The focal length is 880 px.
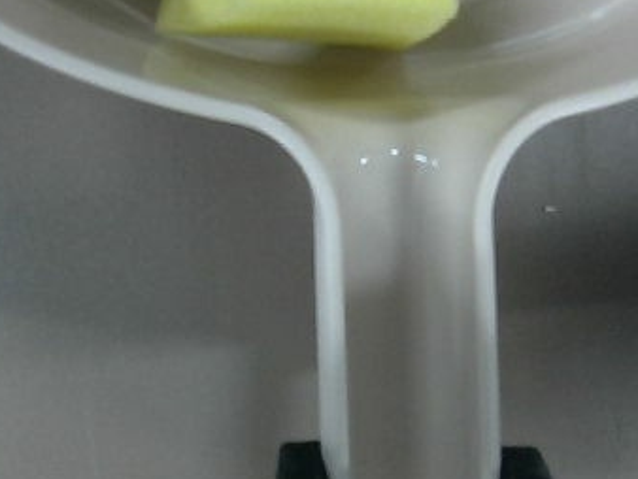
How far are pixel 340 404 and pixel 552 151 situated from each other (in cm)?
9.6

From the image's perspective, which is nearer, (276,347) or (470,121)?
(470,121)

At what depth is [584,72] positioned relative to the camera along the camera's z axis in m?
0.166

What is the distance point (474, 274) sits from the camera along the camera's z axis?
155 millimetres

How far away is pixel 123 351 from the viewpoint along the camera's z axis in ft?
0.731

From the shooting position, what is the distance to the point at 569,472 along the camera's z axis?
0.756 ft

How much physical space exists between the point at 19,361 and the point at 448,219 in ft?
0.404

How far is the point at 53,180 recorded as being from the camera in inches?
8.47

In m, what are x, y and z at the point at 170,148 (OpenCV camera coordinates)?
(-0.035, -0.022, 0.214)

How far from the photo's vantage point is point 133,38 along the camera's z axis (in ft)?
0.610

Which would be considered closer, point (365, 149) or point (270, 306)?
point (365, 149)

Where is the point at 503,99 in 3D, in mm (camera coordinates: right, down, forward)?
(33, -25, 157)

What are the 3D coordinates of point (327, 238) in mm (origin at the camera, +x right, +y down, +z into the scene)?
(2, 0, 157)

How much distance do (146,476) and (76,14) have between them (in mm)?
116

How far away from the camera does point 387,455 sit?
0.155m

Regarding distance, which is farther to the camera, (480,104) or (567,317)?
(567,317)

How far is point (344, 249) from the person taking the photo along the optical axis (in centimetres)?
15.7

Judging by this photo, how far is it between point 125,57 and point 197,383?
9.1 centimetres

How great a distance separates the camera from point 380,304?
0.157m

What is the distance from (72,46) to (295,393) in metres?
0.106

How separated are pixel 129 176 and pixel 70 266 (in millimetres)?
27
